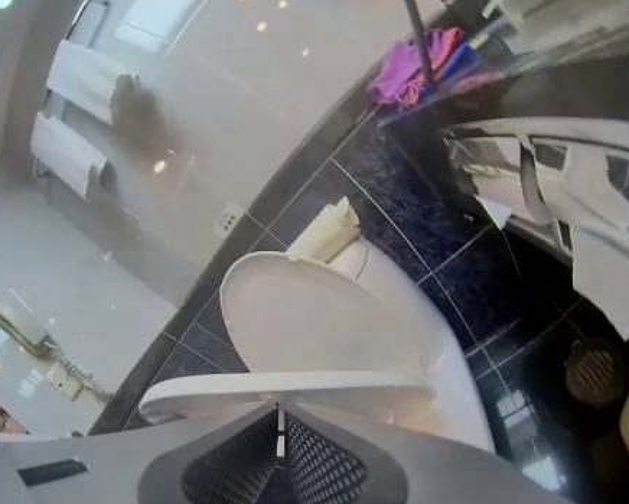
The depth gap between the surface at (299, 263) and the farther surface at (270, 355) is 2.8 in.
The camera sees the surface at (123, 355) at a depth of 16.7 in.
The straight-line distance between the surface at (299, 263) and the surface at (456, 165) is 11.8 in.
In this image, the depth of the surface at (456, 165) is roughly 12.6 in.
